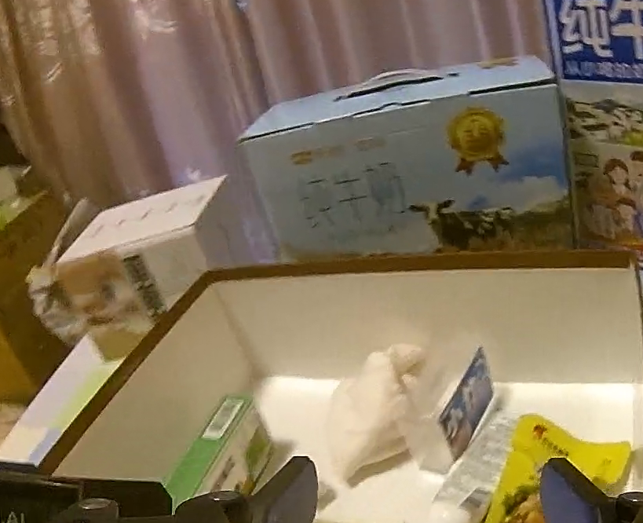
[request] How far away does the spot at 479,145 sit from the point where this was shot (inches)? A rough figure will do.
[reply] About 18 in.
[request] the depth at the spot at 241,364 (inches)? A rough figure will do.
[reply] About 21 in.
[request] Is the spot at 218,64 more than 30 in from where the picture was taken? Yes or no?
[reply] Yes.
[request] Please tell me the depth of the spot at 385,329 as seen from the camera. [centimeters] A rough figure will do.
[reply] About 45 cm.
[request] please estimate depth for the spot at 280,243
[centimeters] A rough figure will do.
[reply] About 55 cm.
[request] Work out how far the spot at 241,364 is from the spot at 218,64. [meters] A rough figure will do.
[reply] About 1.13 m.
